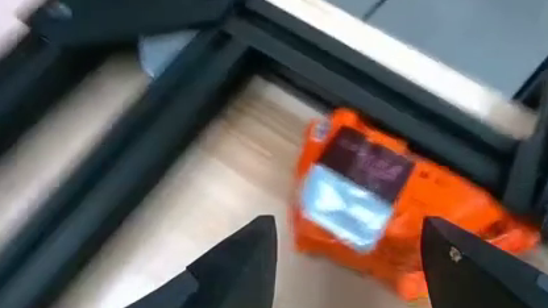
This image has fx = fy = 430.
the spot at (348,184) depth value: 4.6 inches
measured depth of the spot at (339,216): 4.5 inches
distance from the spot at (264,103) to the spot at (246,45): 0.9 inches
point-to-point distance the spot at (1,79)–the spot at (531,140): 6.9 inches
